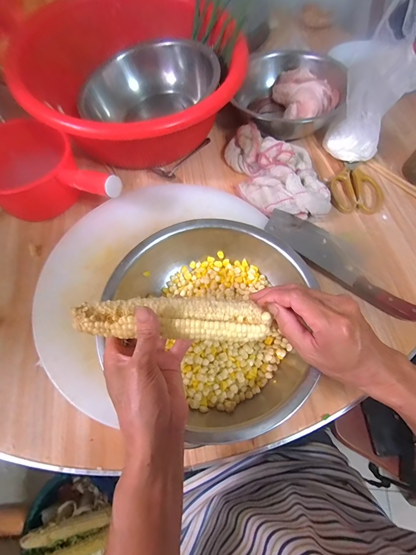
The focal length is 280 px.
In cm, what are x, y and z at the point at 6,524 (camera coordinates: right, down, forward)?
(-63.1, 77.4, 87.1)

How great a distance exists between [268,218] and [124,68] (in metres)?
0.413

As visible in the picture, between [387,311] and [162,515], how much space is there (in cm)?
41.8

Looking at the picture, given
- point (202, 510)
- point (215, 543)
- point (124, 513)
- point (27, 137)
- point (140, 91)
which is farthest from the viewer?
point (140, 91)

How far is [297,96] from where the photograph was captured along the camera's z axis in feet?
2.093

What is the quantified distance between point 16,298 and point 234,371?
0.386 m

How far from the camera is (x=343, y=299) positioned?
0.872 feet

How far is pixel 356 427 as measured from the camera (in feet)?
2.134

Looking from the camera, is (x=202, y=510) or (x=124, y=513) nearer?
(x=124, y=513)

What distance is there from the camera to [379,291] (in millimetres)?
442

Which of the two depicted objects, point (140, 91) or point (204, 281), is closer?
point (204, 281)

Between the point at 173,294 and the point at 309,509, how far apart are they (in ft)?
1.048

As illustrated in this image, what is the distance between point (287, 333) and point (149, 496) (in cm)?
19.3

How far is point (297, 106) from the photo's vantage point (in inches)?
24.69

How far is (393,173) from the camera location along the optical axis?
0.583m

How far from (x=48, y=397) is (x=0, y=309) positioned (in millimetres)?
174

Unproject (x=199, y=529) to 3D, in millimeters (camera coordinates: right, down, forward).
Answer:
(-13, 356, 393)

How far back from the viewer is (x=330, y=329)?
249 millimetres

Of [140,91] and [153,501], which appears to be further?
[140,91]

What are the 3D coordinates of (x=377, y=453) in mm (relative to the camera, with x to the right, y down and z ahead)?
(390, 406, 641)

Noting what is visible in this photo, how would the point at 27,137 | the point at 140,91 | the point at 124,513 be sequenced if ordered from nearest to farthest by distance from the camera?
1. the point at 124,513
2. the point at 27,137
3. the point at 140,91

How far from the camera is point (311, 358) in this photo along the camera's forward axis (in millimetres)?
277

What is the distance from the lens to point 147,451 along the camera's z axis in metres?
0.239
